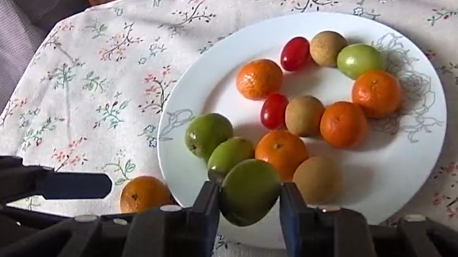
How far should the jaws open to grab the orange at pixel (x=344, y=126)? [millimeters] roughly 30 mm
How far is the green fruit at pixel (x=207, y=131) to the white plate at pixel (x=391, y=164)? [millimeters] roughly 120 mm
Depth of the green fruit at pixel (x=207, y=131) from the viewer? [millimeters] roughly 256 mm
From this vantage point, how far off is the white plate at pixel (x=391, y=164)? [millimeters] roughly 227 mm
